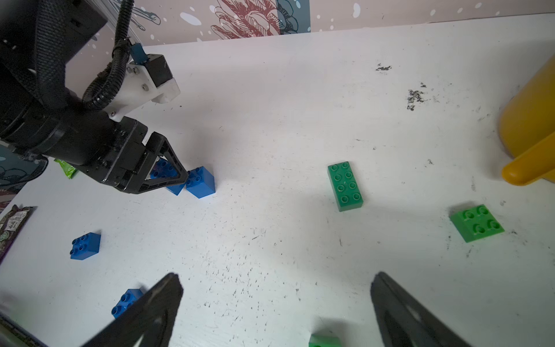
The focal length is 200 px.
Prompt: Does a tool sliding straight from the small blue brick at (85, 245) to the green oblong studded brick at (349, 200) move toward the image's right edge?
a: yes
b: no
Response: a

Prompt: Someone who gets it wrong says the green oblong studded brick at (349, 200) is on which side of the gripper in the camera view, left or right?
a: left
b: right
Response: a

Prompt: Which answer, right or left, is the true side of the gripper where the small blue brick at (85, 245) sits in the camera view?
a: left
b: right
Response: a

